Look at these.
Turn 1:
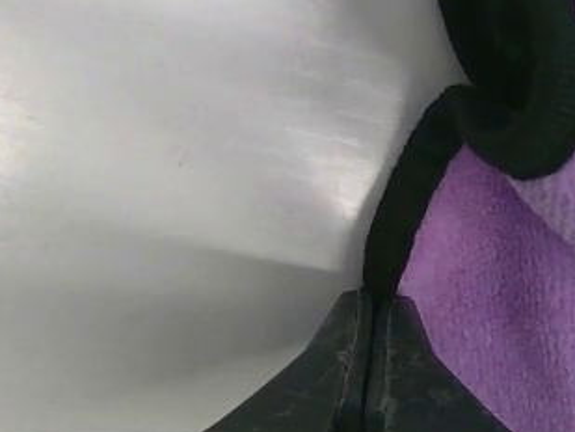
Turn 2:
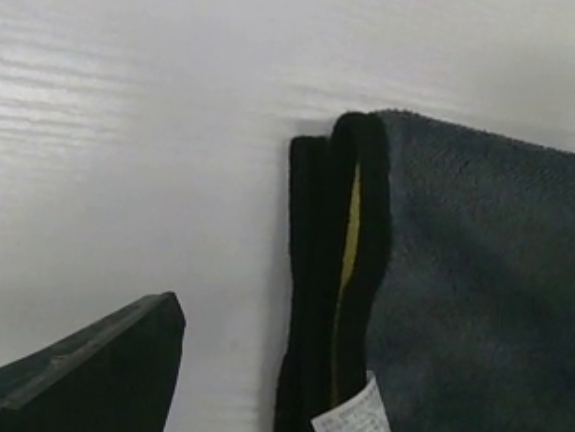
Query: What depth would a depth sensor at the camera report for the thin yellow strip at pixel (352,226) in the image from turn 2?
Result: Around 8.6 inches
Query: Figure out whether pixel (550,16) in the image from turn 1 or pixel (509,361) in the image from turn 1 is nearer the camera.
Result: Pixel (550,16) in the image from turn 1
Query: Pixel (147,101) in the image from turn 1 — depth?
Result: Around 5.0 inches
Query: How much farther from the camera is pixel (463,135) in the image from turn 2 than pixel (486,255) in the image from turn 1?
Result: 3.1 inches
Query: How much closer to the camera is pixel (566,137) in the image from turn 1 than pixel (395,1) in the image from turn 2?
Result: 4.6 inches
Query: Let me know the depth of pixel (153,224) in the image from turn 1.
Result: Around 5.3 inches
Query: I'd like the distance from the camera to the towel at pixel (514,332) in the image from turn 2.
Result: Around 9.4 inches
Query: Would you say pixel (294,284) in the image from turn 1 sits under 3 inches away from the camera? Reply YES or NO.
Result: NO
